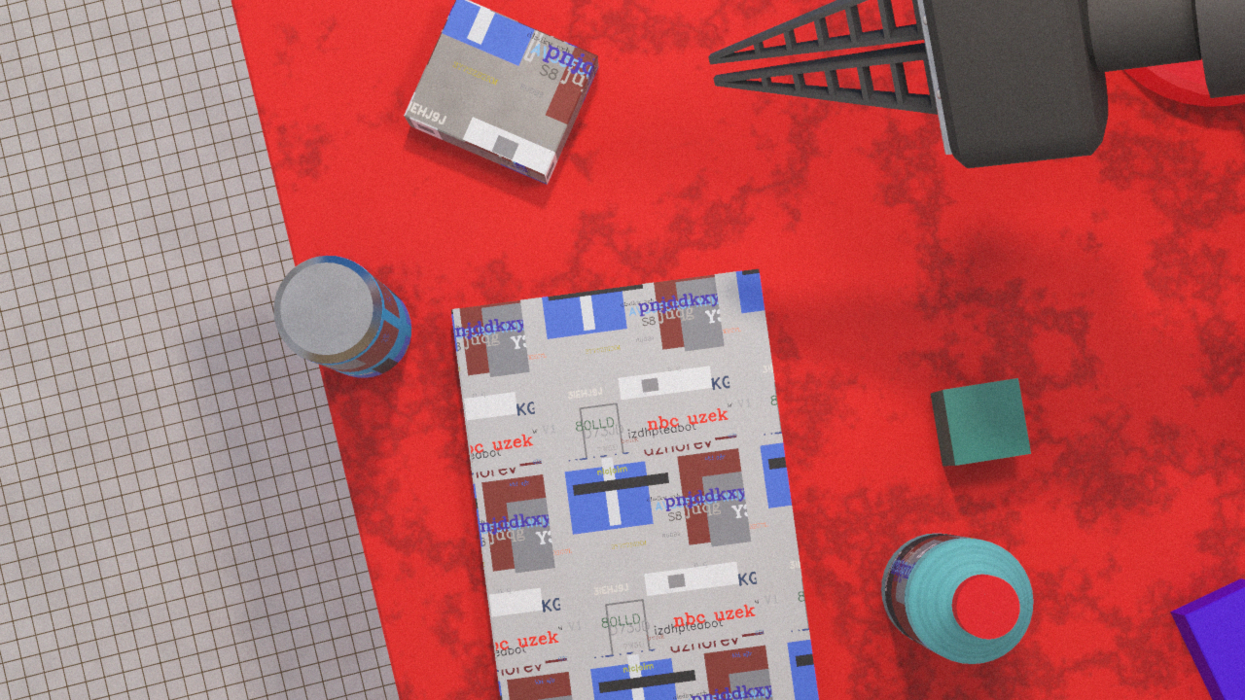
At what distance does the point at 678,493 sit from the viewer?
1.012 m

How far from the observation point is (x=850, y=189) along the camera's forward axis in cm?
104.6

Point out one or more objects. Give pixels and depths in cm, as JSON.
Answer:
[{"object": "can", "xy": [341, 317], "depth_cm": 90.6}, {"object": "bottle", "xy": [958, 597], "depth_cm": 88.7}]

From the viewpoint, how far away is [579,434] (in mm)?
1015

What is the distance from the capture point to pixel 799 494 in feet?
3.392

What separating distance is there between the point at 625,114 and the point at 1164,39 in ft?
1.160

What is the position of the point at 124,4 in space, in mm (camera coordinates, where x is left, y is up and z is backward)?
(456, 316, -1709)

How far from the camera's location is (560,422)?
39.96 inches

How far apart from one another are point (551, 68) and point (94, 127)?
0.814m

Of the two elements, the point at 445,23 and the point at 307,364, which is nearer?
the point at 445,23

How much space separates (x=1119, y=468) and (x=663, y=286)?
272 millimetres

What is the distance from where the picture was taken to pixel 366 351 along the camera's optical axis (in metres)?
0.918

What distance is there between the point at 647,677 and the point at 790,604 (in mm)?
86

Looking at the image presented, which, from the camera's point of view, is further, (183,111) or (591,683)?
(183,111)

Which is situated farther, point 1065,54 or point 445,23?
point 445,23

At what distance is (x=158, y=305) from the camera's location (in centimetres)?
169.0

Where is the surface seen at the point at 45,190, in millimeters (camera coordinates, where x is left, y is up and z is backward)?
(524, 145, -1698)

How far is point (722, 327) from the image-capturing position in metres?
1.018
